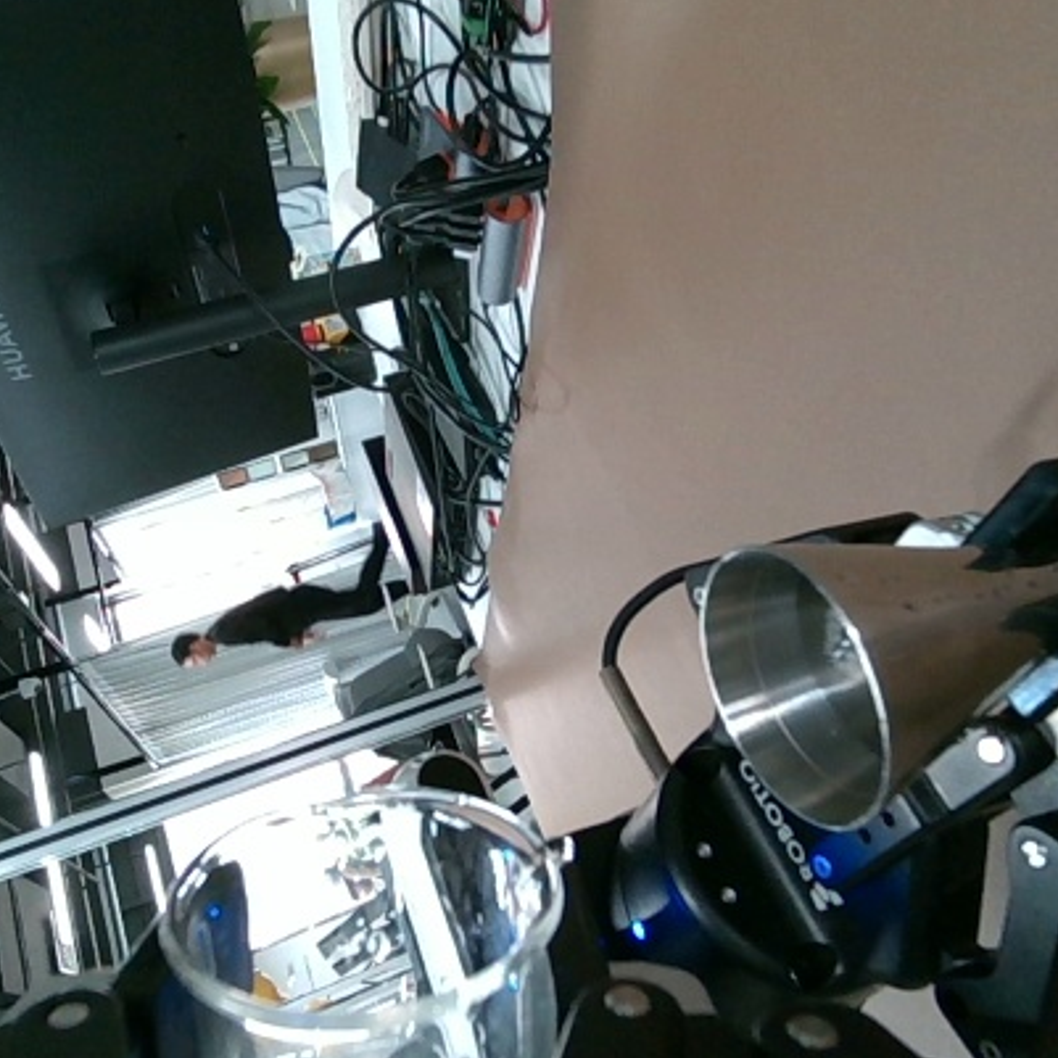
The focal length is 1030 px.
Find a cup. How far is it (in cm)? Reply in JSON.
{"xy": [354, 945], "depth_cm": 15.3}
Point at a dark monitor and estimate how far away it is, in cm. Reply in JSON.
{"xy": [51, 135], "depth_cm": 79.8}
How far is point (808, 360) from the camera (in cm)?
41.9
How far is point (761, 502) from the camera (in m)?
0.496
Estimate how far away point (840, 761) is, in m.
0.217
